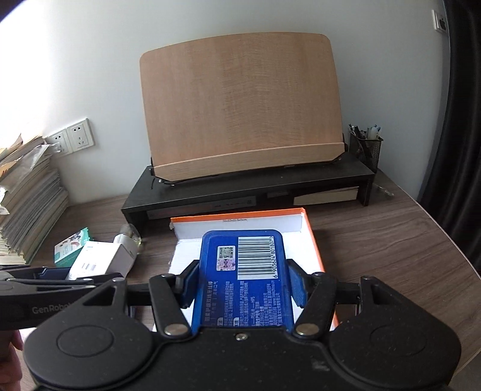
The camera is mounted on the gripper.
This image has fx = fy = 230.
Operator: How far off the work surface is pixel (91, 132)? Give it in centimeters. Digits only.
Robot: 20.2
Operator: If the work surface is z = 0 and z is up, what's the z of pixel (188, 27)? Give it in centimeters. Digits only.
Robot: 40.0
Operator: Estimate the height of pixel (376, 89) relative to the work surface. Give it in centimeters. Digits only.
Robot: 21.9
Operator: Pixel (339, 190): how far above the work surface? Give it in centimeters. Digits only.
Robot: 3.1
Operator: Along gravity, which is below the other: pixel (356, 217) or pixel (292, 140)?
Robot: pixel (356, 217)
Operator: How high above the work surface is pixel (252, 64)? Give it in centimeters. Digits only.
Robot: 27.7
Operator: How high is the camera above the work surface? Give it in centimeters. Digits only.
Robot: 27.1
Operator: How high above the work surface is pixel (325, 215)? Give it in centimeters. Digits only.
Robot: 0.0
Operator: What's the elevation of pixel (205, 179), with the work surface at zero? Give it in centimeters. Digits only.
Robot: 7.5
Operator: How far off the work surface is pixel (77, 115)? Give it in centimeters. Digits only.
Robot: 26.4
